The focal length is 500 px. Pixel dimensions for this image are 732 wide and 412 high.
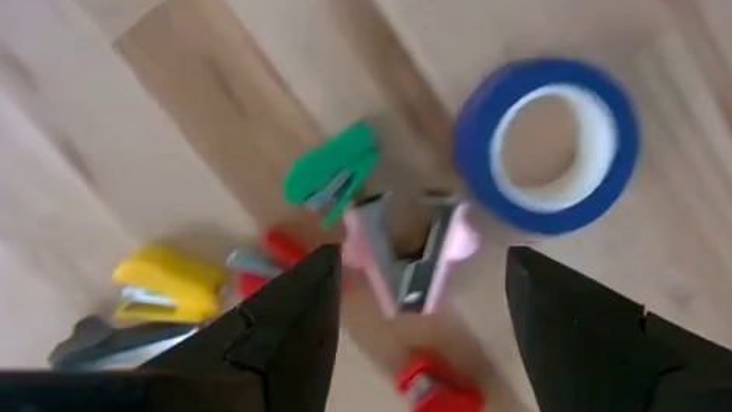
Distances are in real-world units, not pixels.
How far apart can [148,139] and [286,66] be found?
6.1cm

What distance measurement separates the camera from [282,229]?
0.668 ft

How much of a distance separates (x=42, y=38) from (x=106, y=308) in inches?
4.26

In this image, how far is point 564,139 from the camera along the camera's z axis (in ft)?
0.63

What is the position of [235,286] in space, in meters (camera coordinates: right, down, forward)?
(-0.053, 0.033, 0.208)

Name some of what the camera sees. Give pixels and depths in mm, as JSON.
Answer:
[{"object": "pink stapler remover", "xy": [376, 257], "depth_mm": 190}]

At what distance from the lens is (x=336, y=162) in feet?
0.59

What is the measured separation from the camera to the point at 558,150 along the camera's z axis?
19.3 cm

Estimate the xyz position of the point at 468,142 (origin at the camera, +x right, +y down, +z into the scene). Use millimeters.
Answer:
(36, -22, 173)

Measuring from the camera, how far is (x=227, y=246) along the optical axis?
0.21m

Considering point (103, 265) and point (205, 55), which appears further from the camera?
point (103, 265)

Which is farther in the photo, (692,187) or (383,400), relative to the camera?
(383,400)

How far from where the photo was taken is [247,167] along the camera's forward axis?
0.648 feet

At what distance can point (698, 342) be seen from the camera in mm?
64

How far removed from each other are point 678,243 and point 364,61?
148 millimetres

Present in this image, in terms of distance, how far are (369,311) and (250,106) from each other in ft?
0.31

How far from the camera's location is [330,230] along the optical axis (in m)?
0.20
